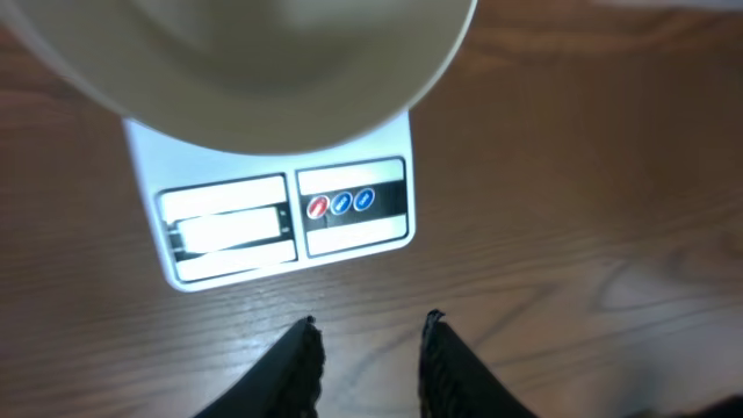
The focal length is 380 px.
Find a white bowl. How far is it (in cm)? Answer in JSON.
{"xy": [251, 76], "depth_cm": 18.7}
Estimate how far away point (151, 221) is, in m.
0.20
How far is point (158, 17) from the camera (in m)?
0.17
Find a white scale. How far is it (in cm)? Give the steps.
Location: (257, 216)
Opposite edges: (144, 205), (413, 199)
Apparent size = sqrt((413 - 144)^2 + (205 - 199)^2) = 269 px
Physical size: about 15.2 cm
Distance = focal length * physical size / apparent size = 380 * 15.2 / 269 = 21.5 cm
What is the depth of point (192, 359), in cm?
23.3
